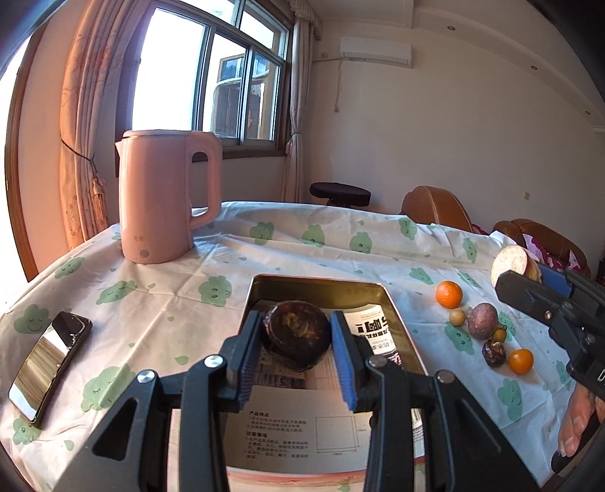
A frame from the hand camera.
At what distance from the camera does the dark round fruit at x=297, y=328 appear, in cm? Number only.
10.5
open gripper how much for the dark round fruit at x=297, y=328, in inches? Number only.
1.3
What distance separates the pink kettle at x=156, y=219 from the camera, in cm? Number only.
30.9
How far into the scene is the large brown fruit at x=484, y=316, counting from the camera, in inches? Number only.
8.3
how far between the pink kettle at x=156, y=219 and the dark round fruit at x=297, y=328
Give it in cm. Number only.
31.2
